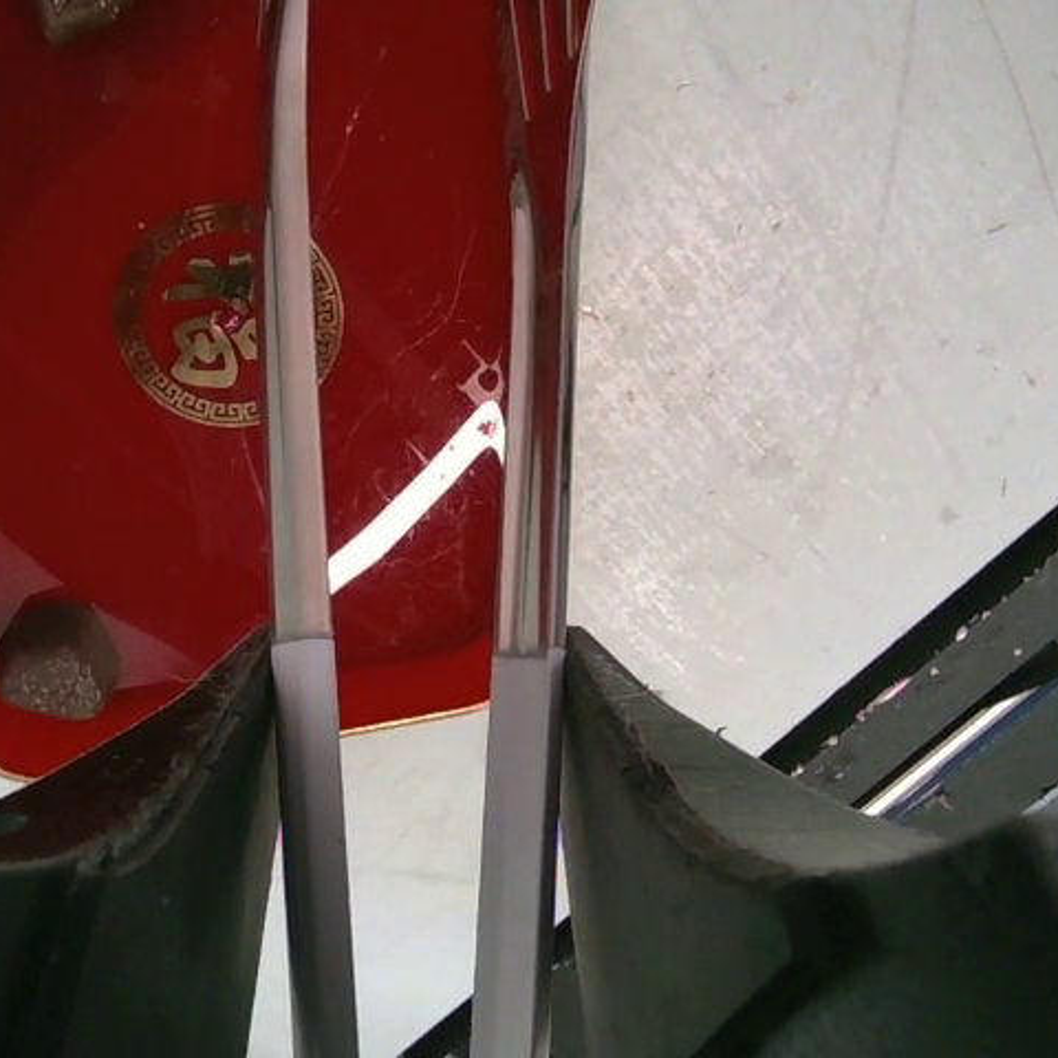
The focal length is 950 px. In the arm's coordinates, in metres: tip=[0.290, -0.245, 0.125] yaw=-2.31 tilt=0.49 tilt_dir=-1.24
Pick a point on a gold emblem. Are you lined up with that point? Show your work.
Gold emblem: at (186, 287)
Spot straight below the gripper: (421, 643)
Offset right in the picture ≈ -0.029 m
Offset up in the picture ≈ 0.035 m
Picture right, in the arm's axes = (cos(yaw), sin(yaw)) = (cos(-2.31), sin(-2.31)) = (-0.674, -0.739)
Picture up, in the arm's axes = (-sin(yaw), cos(yaw)) = (0.739, -0.674)
Move = offset right × picture right + offset up × picture up = -0.029 × (-0.674, -0.739) + 0.035 × (0.739, -0.674) = (0.045, -0.002) m
Goal = tip + move = (0.290, -0.245) + (0.045, -0.002) = (0.335, -0.247) m
Length of the move = √(0.045² + (-0.002)²) = 0.045 m
Lined up (within 0.02 m)? 0.045 ≥ 0.02, so no
